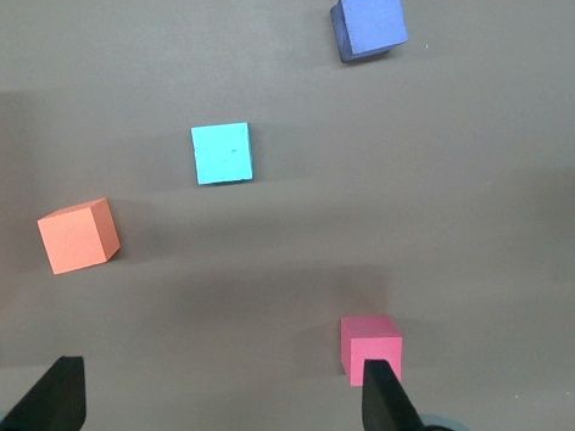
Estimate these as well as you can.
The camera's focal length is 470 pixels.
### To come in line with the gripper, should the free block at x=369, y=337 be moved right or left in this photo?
Left.

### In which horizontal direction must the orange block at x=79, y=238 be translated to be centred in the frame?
Right.

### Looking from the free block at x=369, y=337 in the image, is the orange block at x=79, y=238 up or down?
Up.

